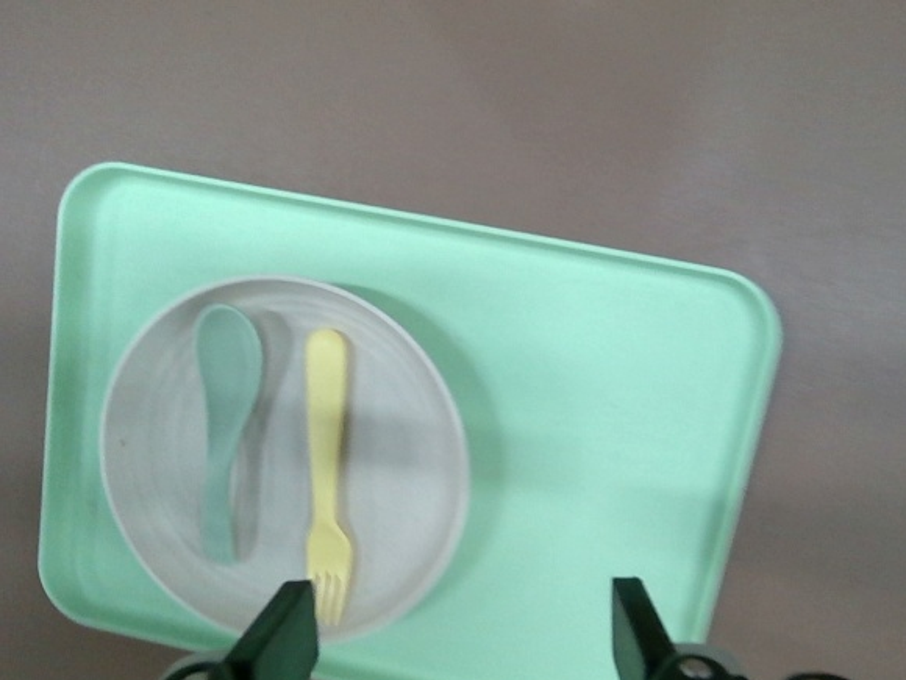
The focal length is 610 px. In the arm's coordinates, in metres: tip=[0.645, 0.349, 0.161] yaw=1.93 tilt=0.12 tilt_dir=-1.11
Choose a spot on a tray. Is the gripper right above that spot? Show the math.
Tray: at (609, 374)
Where the gripper would land: (517, 450)
Error right in the image ≈ 0.048 m
Error up in the image ≈ 0.041 m
Image right, in the arm's axes = (cos(yaw), sin(yaw)) = (cos(1.93), sin(1.93)) = (-0.352, 0.936)
Image up, in the arm's axes = (-sin(yaw), cos(yaw)) = (-0.936, -0.352)
Move = error right * image right + error up * image up = 0.048 * (-0.352, 0.936) + 0.041 * (-0.936, -0.352) = (-0.055, 0.030) m
Target = tip + move = (0.645, 0.349) + (-0.055, 0.030) = (0.590, 0.379) m
Length of the move = sqrt((-0.055)^2 + 0.030^2) = 0.063 m
Lined up (within 0.02 m)? 0.063 >= 0.02, so no
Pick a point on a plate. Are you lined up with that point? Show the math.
Plate: at (403, 477)
Where the gripper would land: (517, 450)
Error right in the image ≈ -0.061 m
Error up in the image ≈ -0.014 m
Image right, in the arm's axes = (cos(yaw), sin(yaw)) = (cos(1.93), sin(1.93)) = (-0.352, 0.936)
Image up, in the arm's axes = (-sin(yaw), cos(yaw)) = (-0.936, -0.352)
Move = error right * image right + error up * image up = -0.061 * (-0.352, 0.936) + (-0.014) * (-0.936, -0.352) = (0.035, -0.052) m
Target = tip + move = (0.645, 0.349) + (0.035, -0.052) = (0.680, 0.297) m
Length of the move = sqrt(0.035^2 + (-0.052)^2) = 0.063 m
Lined up (within 0.02 m)? 0.063 >= 0.02, so no
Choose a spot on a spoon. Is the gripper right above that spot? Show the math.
Spoon: at (230, 352)
Where the gripper would land: (517, 450)
Error right in the image ≈ -0.146 m
Error up in the image ≈ 0.055 m
Image right, in the arm's axes = (cos(yaw), sin(yaw)) = (cos(1.93), sin(1.93)) = (-0.352, 0.936)
Image up, in the arm's axes = (-sin(yaw), cos(yaw)) = (-0.936, -0.352)
Move = error right * image right + error up * image up = -0.146 * (-0.352, 0.936) + 0.055 * (-0.936, -0.352) = (0.000, -0.156) m
Target = tip + move = (0.645, 0.349) + (0.000, -0.156) = (0.645, 0.193) m
Length of the move = sqrt(0.000^2 + (-0.156)^2) = 0.156 m
Lined up (within 0.02 m)? 0.156 >= 0.02, so no
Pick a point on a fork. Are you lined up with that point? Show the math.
Fork: at (328, 546)
Where the gripper would land: (517, 450)
Error right in the image ≈ -0.103 m
Error up in the image ≈ -0.053 m
Image right, in the arm's axes = (cos(yaw), sin(yaw)) = (cos(1.93), sin(1.93)) = (-0.352, 0.936)
Image up, in the arm's axes = (-sin(yaw), cos(yaw)) = (-0.936, -0.352)
Move = error right * image right + error up * image up = -0.103 * (-0.352, 0.936) + (-0.053) * (-0.936, -0.352) = (0.086, -0.078) m
Target = tip + move = (0.645, 0.349) + (0.086, -0.078) = (0.731, 0.271) m
Length of the move = sqrt(0.086^2 + (-0.078)^2) = 0.116 m
Lined up (within 0.02 m)? 0.116 >= 0.02, so no
